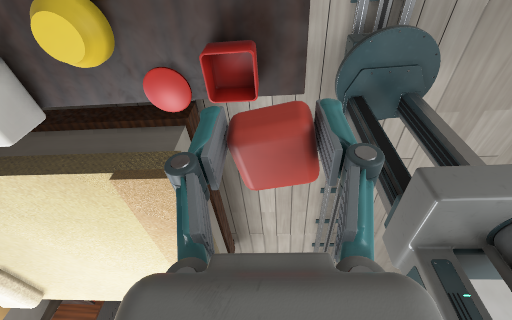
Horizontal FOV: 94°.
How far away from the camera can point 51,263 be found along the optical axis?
1.74 meters

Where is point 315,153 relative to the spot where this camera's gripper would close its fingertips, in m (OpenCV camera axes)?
(0.026, 0.012, 0.000)

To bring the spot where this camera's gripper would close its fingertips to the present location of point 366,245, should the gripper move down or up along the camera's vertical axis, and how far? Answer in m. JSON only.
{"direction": "down", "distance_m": 0.043}

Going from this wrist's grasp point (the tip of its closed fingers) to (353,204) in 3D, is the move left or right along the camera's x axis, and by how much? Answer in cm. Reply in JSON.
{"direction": "right", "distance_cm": 2.5}

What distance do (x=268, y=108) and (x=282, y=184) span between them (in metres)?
0.05

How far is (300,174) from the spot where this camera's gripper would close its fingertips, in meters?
0.03

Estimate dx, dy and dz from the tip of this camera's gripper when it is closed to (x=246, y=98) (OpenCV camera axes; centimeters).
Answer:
(-2.6, -9.7, 30.1)

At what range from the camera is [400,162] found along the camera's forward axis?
0.78 metres

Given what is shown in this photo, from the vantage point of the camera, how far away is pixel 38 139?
133.5 cm

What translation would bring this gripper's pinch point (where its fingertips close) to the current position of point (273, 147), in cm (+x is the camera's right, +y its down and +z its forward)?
(0.1, 0.9, -0.6)

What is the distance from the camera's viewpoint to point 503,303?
6.374 ft

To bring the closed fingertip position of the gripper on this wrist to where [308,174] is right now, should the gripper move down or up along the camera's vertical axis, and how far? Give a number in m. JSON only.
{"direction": "down", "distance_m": 0.024}

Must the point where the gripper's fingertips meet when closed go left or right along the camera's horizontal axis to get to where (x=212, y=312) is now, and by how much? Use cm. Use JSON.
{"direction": "left", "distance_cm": 1.7}

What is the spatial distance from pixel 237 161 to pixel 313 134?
4.5 centimetres

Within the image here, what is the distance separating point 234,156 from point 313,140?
0.04 m

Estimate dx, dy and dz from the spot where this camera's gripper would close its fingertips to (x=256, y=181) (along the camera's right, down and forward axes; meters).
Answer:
(-0.008, 0.029, 0.014)

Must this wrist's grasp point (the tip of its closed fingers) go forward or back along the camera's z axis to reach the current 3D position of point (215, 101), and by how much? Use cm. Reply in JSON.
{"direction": "forward", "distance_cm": 30.3}

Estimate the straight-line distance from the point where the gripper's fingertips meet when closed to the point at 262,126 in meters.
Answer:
0.01

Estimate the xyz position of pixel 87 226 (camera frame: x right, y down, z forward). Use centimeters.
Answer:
(-96.1, 37.9, 136.5)

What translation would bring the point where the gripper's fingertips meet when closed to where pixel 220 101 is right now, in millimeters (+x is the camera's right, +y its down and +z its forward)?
(-73, -92, 302)
